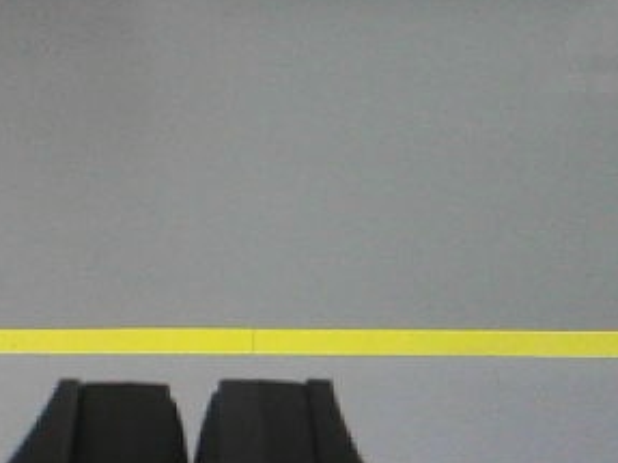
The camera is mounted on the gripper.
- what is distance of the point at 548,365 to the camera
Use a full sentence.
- Relative to the camera, the point at 548,365 sits at a depth of 1.45 m.
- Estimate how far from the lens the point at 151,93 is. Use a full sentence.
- The distance between the lens and the point at 151,93 is 2.11 m.
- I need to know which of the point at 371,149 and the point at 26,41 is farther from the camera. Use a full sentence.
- Seen from the camera, of the point at 371,149 and the point at 26,41 the further one is the point at 26,41.
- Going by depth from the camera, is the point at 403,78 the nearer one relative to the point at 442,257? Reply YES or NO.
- NO.
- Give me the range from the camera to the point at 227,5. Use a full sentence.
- From the viewpoint of this photo, the point at 227,5 is 2.48 m away.
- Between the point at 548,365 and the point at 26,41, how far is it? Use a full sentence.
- The segment joining the point at 26,41 and the point at 548,365 has a length of 1.42 m.
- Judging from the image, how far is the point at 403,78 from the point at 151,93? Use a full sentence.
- Taking depth into account, the point at 403,78 and the point at 151,93 are 0.51 m apart.
